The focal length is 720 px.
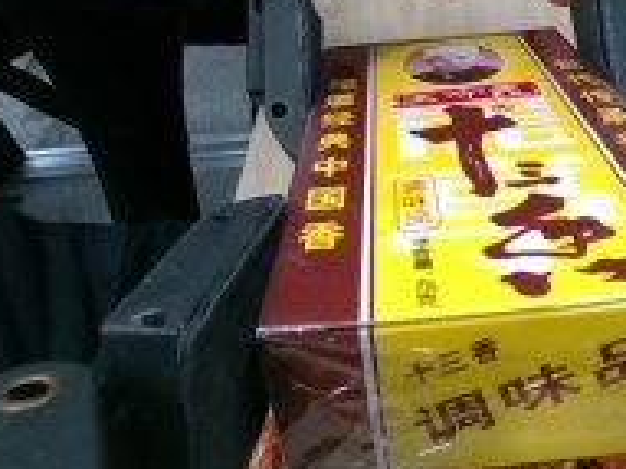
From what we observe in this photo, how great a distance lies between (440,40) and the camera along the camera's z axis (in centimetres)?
16.6

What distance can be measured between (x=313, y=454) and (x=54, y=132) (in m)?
1.571

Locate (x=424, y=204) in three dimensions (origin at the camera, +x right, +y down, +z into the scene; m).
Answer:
(0.014, -0.004, 0.088)

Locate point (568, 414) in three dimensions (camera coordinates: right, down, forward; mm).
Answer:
(29, 21, 78)

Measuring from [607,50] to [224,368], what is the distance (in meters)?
0.103

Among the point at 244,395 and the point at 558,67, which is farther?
the point at 558,67

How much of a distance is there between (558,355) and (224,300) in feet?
0.113

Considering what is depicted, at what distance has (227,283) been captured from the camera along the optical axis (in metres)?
0.076

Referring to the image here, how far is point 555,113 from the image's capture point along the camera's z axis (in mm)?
113

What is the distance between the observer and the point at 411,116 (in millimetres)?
118

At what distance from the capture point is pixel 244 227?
8.7 cm

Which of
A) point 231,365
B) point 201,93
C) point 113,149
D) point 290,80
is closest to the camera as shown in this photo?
point 231,365

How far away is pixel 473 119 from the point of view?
0.113 meters

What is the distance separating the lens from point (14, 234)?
14.36 inches

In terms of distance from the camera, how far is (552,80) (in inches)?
5.37

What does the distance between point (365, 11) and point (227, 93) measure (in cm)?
114.2

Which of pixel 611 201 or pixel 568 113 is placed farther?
pixel 568 113

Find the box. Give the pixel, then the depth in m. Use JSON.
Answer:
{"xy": [512, 244], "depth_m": 0.078}
